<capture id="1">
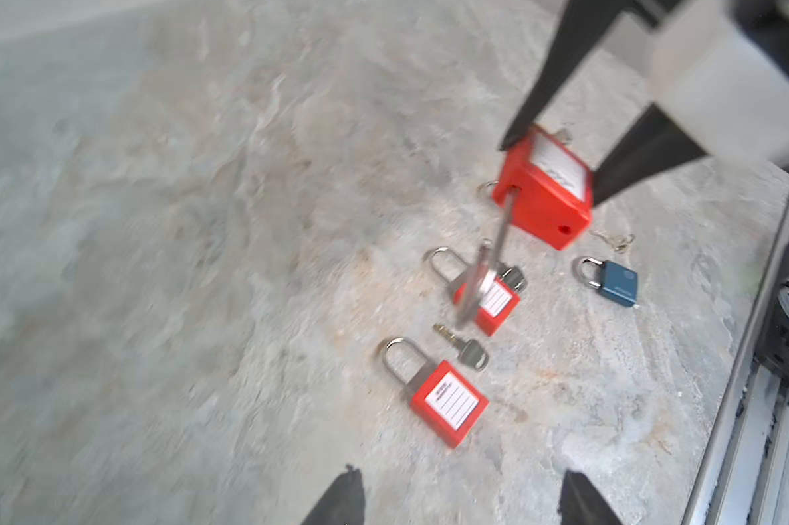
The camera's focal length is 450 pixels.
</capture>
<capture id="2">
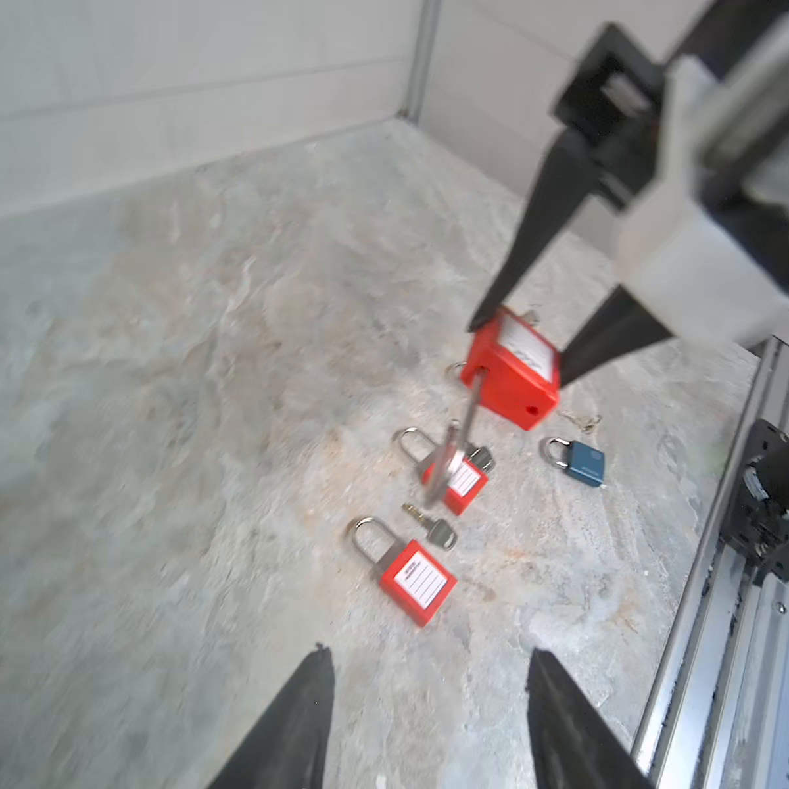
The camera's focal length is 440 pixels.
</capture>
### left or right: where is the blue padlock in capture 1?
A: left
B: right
B

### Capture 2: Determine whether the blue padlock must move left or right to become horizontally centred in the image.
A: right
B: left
B

